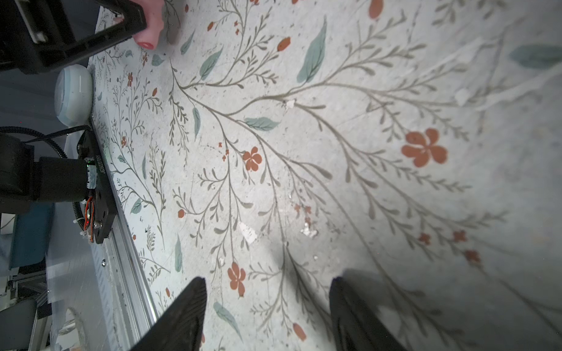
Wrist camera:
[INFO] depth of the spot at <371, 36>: 0.094 m
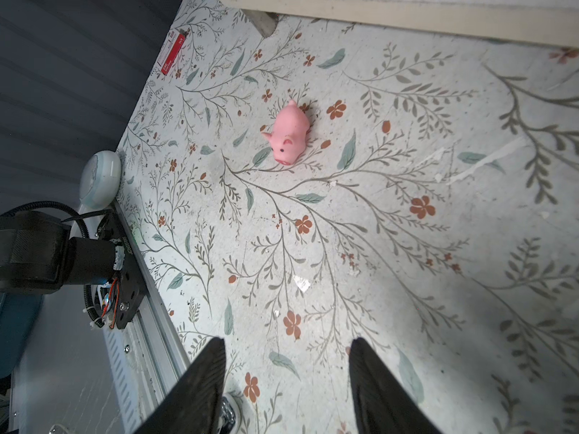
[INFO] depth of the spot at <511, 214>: 0.130 m
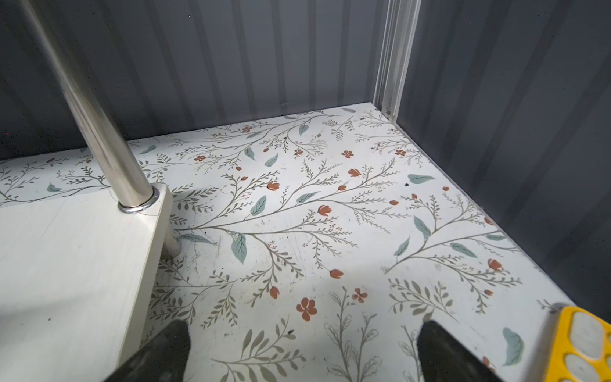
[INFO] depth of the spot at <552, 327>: 0.188 m
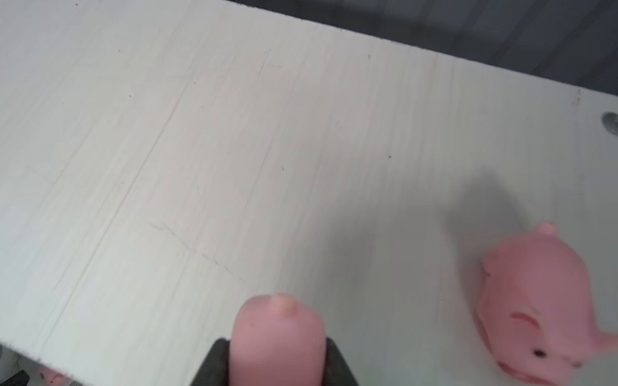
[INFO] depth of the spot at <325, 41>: 0.182 m
